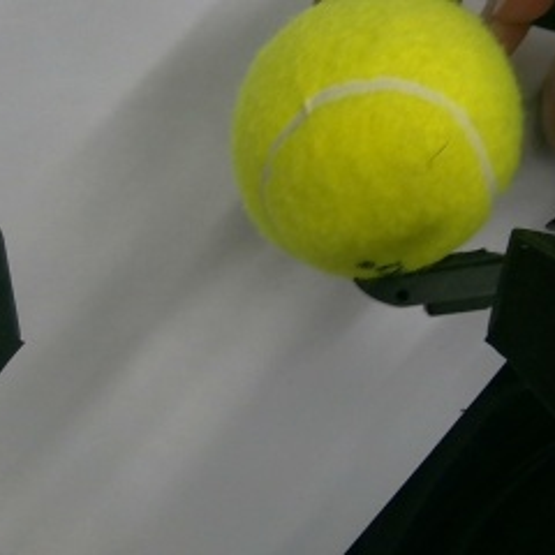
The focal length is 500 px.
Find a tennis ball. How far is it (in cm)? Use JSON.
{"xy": [375, 126], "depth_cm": 9.5}
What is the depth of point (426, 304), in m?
0.12
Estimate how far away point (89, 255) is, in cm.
17.8
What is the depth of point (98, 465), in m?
0.19
